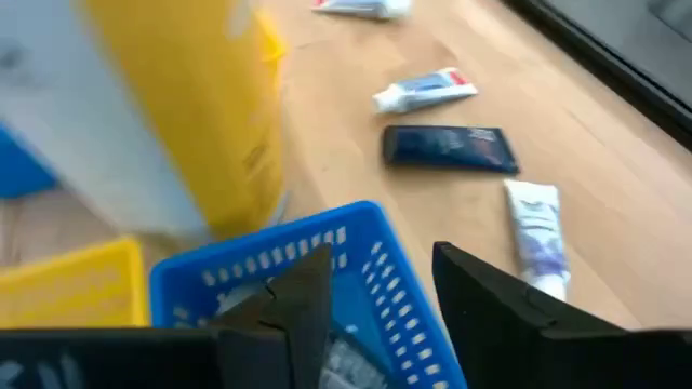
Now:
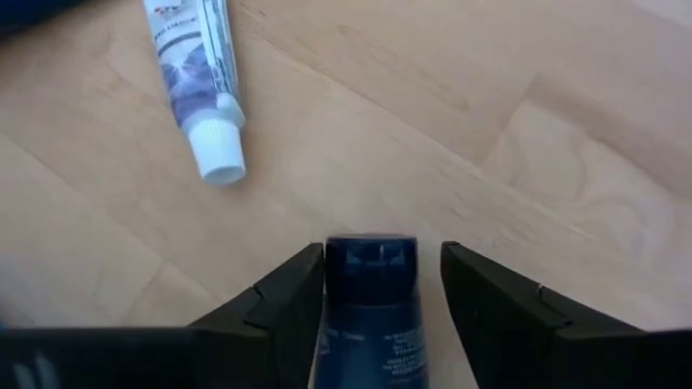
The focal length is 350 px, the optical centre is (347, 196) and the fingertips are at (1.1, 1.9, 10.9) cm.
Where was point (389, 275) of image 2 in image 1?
out of view
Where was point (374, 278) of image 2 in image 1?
out of view
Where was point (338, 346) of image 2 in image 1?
out of view
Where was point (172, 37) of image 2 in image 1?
[537, 224]
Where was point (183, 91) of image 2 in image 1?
[546, 258]
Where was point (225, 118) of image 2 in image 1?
[565, 285]
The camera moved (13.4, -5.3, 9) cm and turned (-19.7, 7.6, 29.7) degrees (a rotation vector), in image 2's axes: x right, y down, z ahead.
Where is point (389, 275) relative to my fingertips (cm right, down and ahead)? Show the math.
Same point in image 1: out of view, so can't triangulate
Depth ≈ 9.8 cm
Right of the camera = (x - centre x) × depth / focal length = (389 - 347) × 9.8 / 350 = 1.2 cm
Down from the camera = (y - centre y) × depth / focal length = (275 - 196) × 9.8 / 350 = 2.2 cm
Offset = (right, down, depth) - fingertips = (1.2, 2.2, 9.8) - (1.1, 1.9, 10.9) = (0.1, 0.3, -1.1) cm
Between the fingers? yes
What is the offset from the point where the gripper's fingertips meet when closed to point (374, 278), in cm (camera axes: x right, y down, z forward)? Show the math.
Same point in image 1: out of view, so can't triangulate
Depth ≈ 9.8 cm
Right of the camera = (x - centre x) × depth / focal length = (374 - 347) × 9.8 / 350 = 0.8 cm
Down from the camera = (y - centre y) × depth / focal length = (278 - 196) × 9.8 / 350 = 2.3 cm
Offset = (right, down, depth) - fingertips = (0.8, 2.3, 9.8) - (1.1, 1.9, 10.9) = (-0.3, 0.4, -1.1) cm
Between the fingers? yes
